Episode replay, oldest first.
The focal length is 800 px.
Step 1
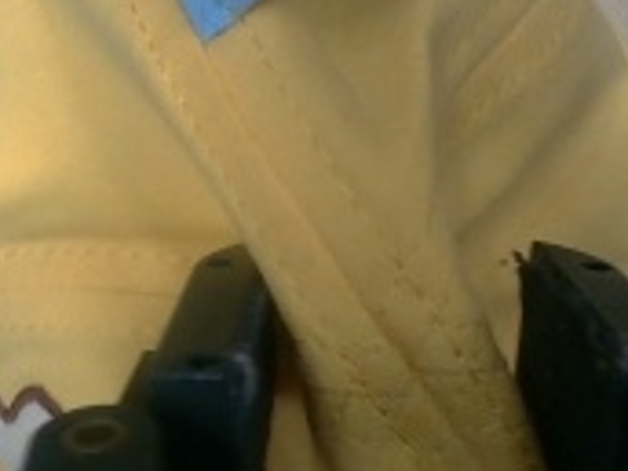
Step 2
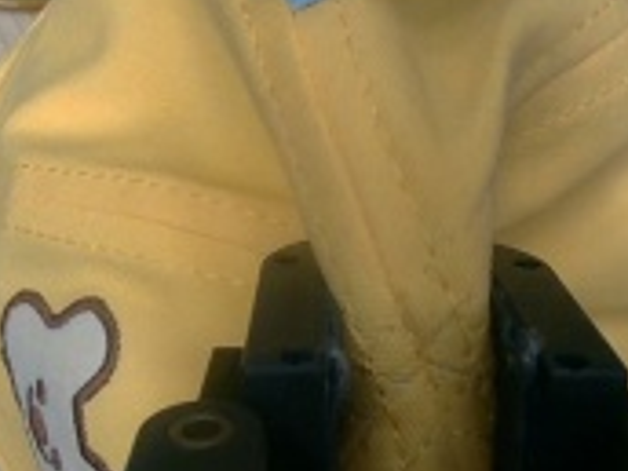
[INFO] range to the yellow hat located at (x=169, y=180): 0.116 m
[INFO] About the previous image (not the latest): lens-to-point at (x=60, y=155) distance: 0.101 m
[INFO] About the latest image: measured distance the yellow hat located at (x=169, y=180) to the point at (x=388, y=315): 0.045 m
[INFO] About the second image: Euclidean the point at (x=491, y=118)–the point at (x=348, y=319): 0.032 m
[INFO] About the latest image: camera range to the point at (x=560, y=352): 0.078 m
